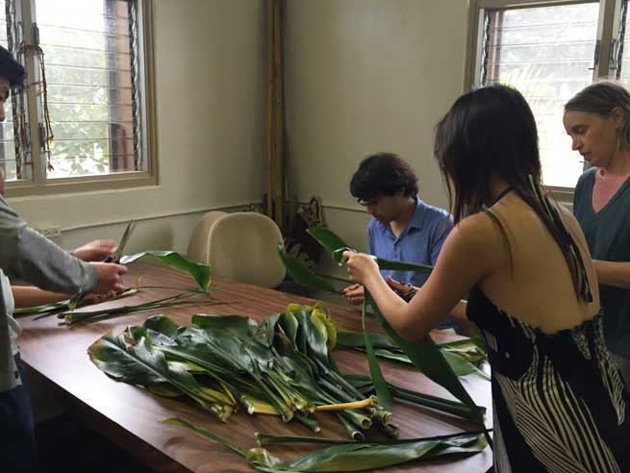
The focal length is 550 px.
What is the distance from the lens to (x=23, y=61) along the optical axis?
262 centimetres

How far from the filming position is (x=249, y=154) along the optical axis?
3810 mm

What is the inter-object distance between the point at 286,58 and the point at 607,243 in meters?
2.78

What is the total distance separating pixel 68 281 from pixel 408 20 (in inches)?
105

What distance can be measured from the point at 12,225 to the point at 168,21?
239 centimetres

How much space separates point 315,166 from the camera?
388 centimetres

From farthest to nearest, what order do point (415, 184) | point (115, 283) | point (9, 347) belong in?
point (415, 184) > point (115, 283) > point (9, 347)

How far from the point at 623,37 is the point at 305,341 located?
2.34 metres

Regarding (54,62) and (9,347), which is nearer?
(9,347)

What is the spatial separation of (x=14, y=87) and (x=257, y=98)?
2.53 meters

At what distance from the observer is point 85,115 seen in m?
2.93

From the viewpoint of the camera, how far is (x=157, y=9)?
10.1 feet

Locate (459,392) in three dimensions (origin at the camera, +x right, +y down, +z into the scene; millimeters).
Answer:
(321, 348, 1246)

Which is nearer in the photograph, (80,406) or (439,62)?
(80,406)

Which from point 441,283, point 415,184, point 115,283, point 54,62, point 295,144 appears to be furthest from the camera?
point 295,144

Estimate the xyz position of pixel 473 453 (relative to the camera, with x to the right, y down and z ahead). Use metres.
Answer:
(0.32, 0.44, 1.14)

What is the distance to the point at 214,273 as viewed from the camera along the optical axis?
2.77 meters

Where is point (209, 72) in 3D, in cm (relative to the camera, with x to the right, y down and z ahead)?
(-67, -103, 345)

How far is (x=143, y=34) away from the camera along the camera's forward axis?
3.06m

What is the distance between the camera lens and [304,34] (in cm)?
378

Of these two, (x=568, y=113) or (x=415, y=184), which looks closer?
(x=568, y=113)

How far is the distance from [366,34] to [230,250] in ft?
5.46

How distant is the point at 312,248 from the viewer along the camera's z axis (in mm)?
3701
